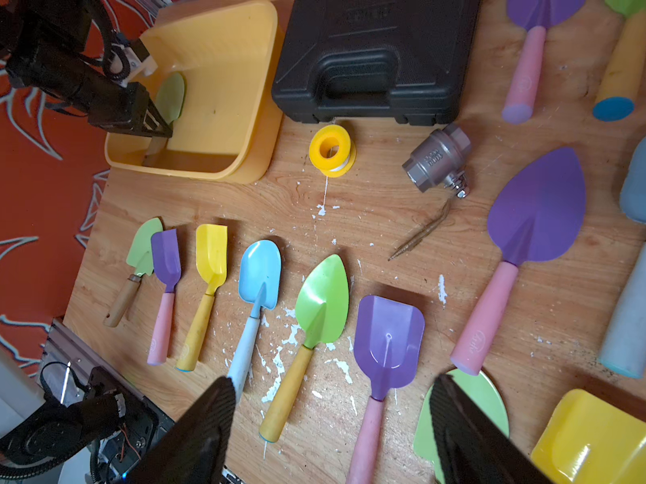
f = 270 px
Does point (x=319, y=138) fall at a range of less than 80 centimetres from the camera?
Yes
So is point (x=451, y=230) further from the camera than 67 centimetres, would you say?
No
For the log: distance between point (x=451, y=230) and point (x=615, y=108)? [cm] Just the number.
16.1
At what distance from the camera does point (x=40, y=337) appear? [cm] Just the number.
64.0
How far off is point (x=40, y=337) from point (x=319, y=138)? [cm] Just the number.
76.4
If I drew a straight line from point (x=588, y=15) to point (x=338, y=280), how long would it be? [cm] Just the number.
36.7
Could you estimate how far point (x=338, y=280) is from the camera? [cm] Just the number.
33.1
